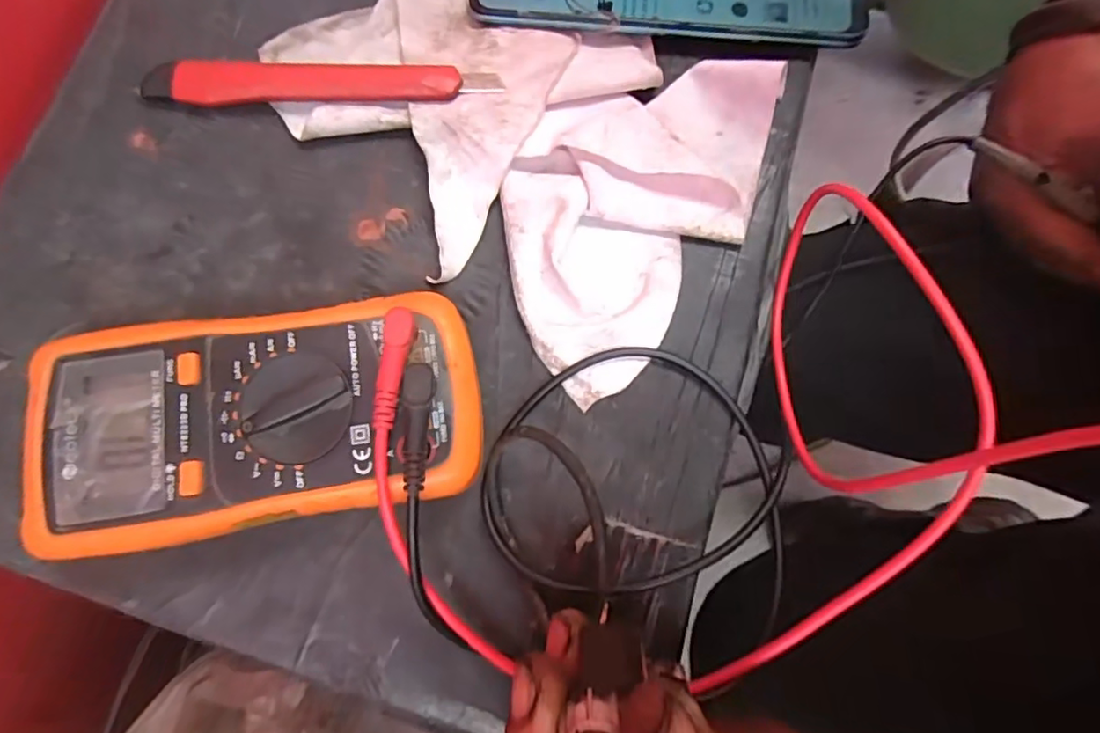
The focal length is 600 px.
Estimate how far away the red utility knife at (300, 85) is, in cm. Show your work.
Edge pixels: (139, 85), (505, 85)
Physical size across the line of sight ≈ 14.8 cm
Size in the image = 505 - 139 = 366 px
Distance = focal length × physical size / size in the image = 600 × 14.8 / 366 = 24.3 cm
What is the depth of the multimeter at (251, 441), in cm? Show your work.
Edge pixels: (21, 456), (481, 389)
Physical size across the line of sight ≈ 15.4 cm
Size in the image = √((481 - 21)² + (456 - 389)²) = 465 px
Distance = focal length × physical size / size in the image = 600 × 15.4 / 465 = 19.9 cm
